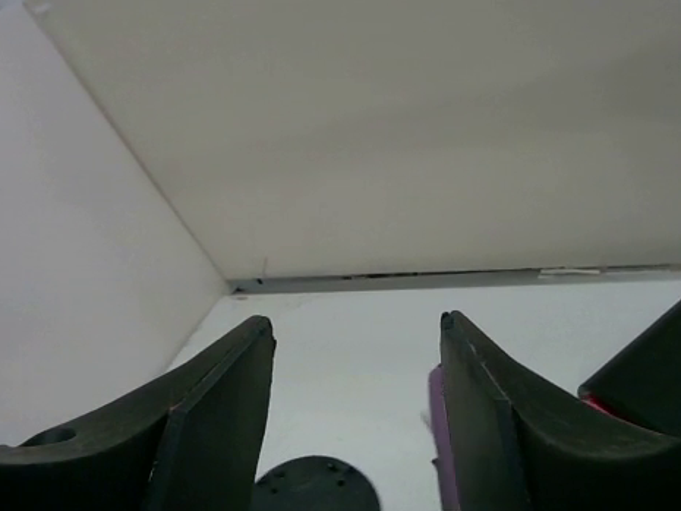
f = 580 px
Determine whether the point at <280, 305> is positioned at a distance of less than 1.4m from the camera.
yes
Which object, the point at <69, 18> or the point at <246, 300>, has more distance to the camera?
point at <246, 300>
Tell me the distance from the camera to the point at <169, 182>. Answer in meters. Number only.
1.005
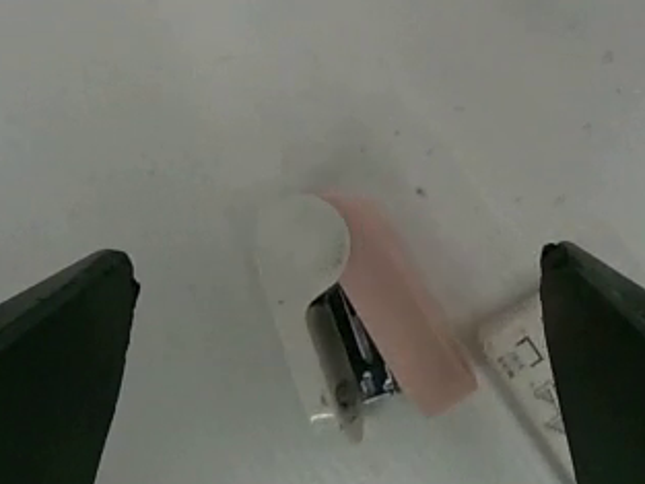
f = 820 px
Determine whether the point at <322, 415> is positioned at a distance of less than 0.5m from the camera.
yes
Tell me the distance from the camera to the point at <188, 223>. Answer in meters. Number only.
0.246
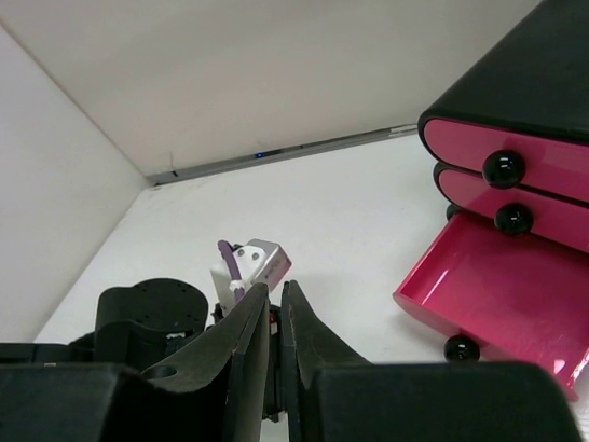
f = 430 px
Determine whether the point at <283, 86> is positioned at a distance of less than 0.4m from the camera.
no
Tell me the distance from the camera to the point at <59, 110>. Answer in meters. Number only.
0.874
